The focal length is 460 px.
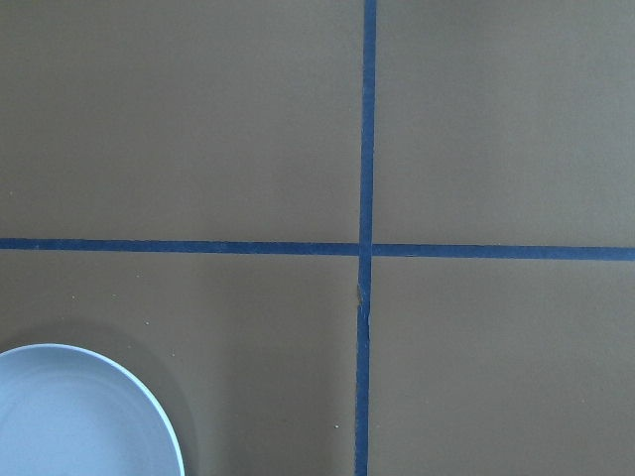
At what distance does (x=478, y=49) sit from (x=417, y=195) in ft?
0.428

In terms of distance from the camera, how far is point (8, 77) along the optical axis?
420mm

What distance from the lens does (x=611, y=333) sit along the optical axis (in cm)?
35.2

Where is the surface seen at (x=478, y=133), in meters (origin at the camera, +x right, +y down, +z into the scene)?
(0.129, -0.083, 0.371)

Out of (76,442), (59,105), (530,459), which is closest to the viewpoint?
(530,459)

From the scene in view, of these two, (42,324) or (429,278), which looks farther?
(42,324)

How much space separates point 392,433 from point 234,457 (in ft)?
0.430

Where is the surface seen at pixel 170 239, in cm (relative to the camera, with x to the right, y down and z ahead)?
(-12.8, 0.3, 39.4)

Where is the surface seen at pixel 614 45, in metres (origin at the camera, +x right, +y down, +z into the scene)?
(0.236, -0.153, 0.364)

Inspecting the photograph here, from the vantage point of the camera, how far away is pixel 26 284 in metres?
0.407

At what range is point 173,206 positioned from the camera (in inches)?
15.57

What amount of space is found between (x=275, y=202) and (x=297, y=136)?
0.059 meters

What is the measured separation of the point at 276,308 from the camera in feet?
1.249

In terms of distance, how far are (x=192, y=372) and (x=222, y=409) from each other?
39 millimetres

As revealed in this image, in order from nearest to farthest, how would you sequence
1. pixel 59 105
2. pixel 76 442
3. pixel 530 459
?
1. pixel 530 459
2. pixel 76 442
3. pixel 59 105

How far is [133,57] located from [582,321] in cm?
43.6

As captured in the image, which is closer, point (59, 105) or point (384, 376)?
point (384, 376)

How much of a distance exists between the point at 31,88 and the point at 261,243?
0.258 metres

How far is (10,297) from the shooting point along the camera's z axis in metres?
0.408

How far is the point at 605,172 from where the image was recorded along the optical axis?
359 millimetres

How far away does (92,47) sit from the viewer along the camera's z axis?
1.353 ft

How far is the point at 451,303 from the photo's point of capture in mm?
366
